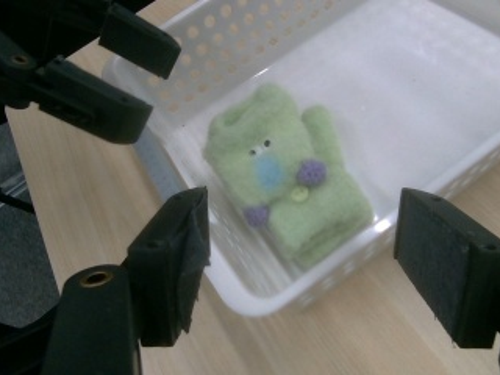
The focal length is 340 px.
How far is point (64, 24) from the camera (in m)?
0.193
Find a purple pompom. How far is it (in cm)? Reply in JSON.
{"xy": [311, 175], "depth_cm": 19.8}
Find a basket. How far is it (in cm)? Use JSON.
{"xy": [442, 78], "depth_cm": 26.3}
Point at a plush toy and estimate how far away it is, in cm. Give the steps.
Location: (272, 150)
Endpoints: (238, 206), (338, 143)
Apparent size = sqrt((338 - 238)^2 + (206 - 143)^2) = 118 px
Physical size: about 7.6 cm
Depth = focal length * physical size / apparent size = 340 * 7.6 / 118 = 21.9 cm
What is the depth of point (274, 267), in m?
0.228
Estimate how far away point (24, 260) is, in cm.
106.7
